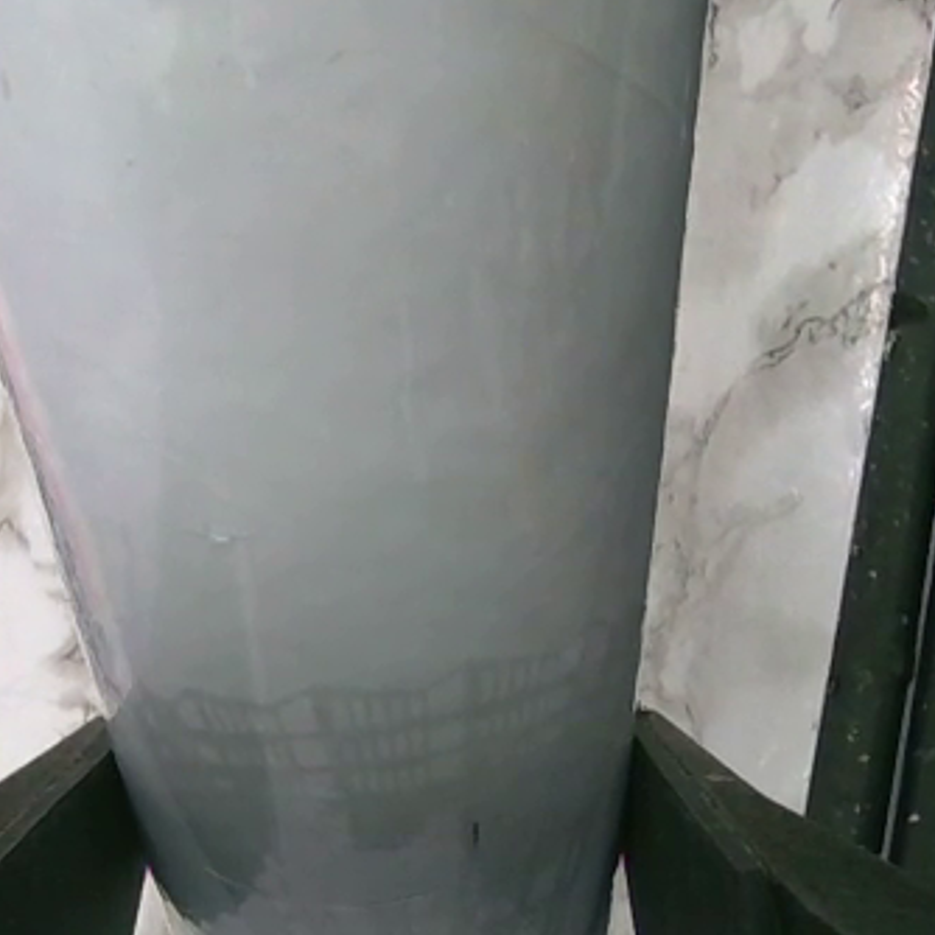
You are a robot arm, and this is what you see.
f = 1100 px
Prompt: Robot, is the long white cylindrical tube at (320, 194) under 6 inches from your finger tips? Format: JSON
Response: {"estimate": true}

